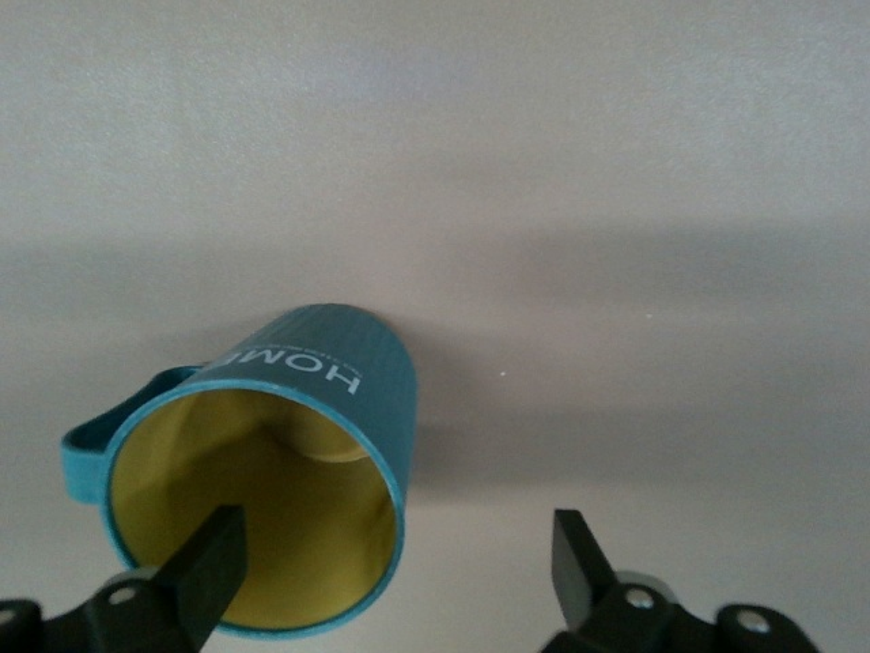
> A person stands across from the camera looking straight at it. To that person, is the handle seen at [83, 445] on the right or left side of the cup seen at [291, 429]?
right
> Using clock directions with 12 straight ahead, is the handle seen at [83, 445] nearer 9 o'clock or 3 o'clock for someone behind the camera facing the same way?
9 o'clock
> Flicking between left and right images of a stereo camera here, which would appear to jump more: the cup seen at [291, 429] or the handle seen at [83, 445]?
the handle
